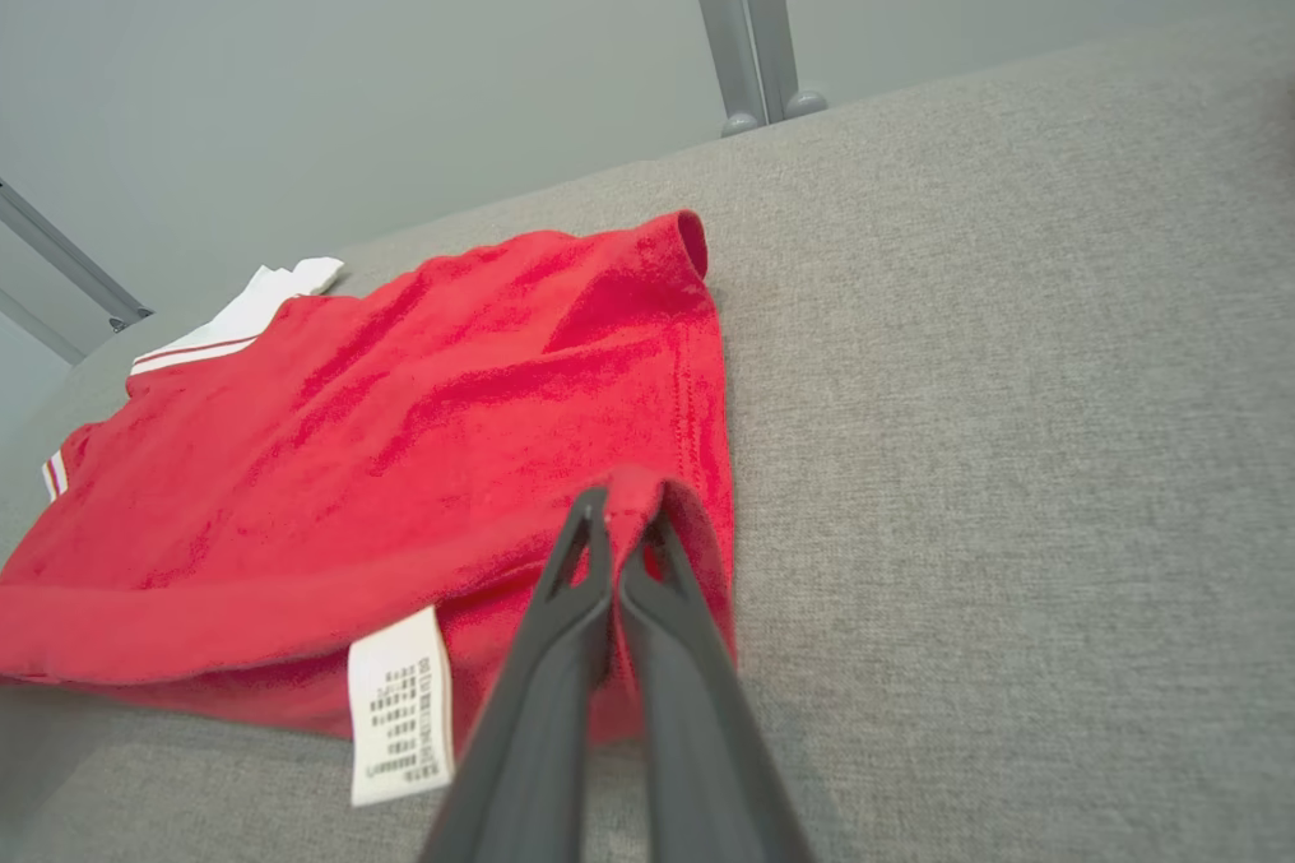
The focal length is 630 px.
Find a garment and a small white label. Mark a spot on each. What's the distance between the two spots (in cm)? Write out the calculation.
Garment: pixel (324, 483), depth ~ 26.2 cm
Small white label: pixel (398, 677), depth ~ 12.6 cm
Offset across the image ~ 8.0 cm
Depth offset = 26.2 - 12.6 = 13.6 cm
Straight-line distance = sqrt(offset across the image**2 + depth offset**2) = sqrt(8.0**2 + 13.6**2) = 15.8 cm
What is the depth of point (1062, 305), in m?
0.192
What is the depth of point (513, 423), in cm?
23.5
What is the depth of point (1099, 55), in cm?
27.6
